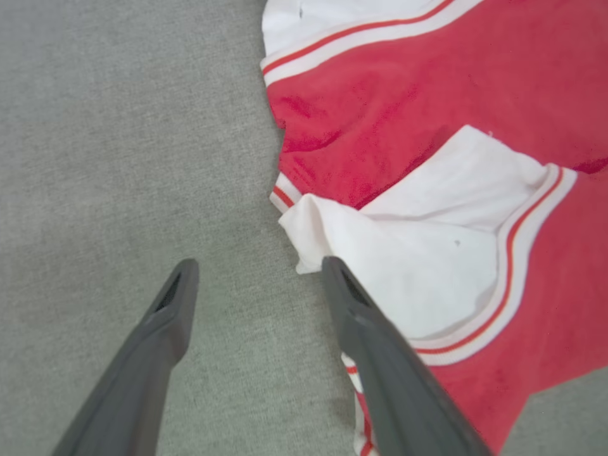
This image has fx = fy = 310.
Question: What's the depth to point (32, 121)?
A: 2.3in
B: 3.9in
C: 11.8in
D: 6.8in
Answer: D

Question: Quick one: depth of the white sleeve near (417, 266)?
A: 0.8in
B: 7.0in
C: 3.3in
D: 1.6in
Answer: B

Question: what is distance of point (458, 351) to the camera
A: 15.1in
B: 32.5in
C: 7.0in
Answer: C

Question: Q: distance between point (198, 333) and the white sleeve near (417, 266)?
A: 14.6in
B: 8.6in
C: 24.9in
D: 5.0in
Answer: D

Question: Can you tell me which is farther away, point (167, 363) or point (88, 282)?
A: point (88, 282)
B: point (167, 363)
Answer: A

